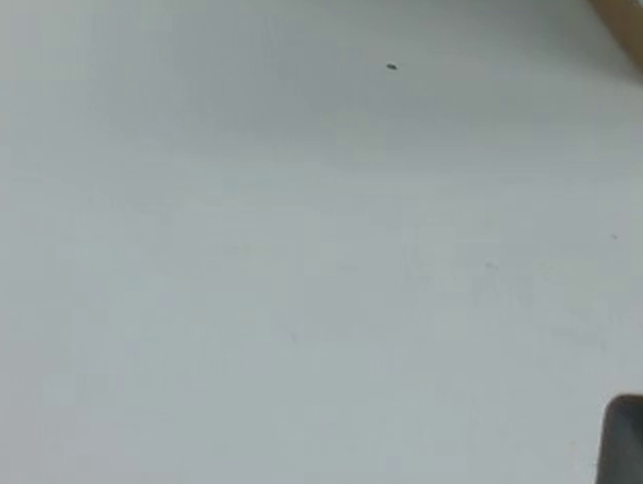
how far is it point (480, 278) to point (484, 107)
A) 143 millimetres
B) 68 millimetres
B)
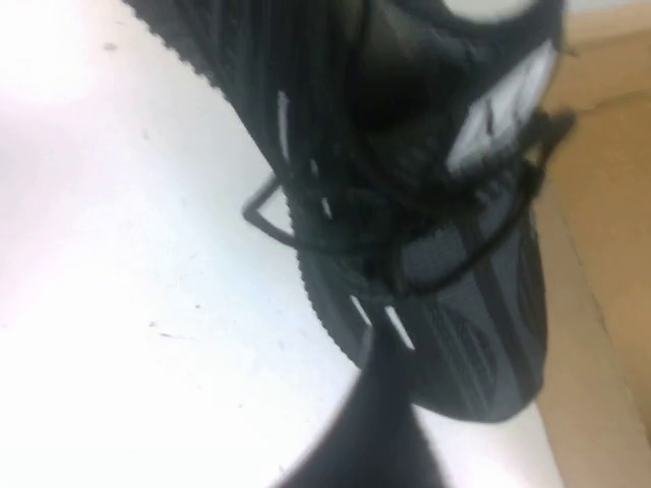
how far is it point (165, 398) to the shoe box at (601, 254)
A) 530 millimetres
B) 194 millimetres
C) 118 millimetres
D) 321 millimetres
D)
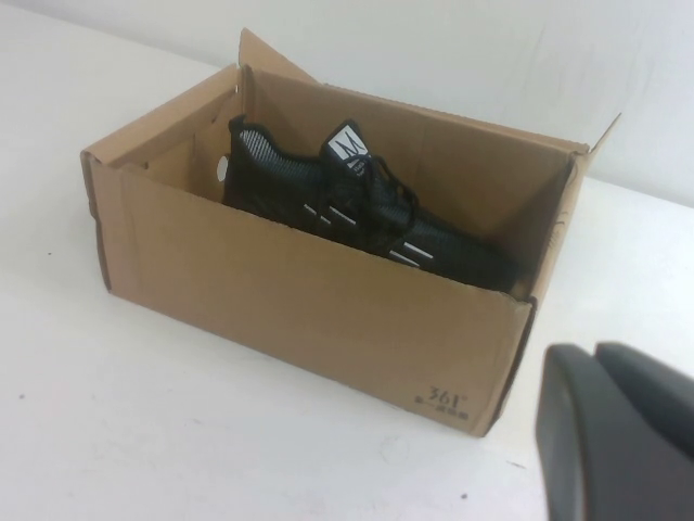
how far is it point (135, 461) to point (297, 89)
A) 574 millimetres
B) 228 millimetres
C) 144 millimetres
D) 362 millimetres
D)
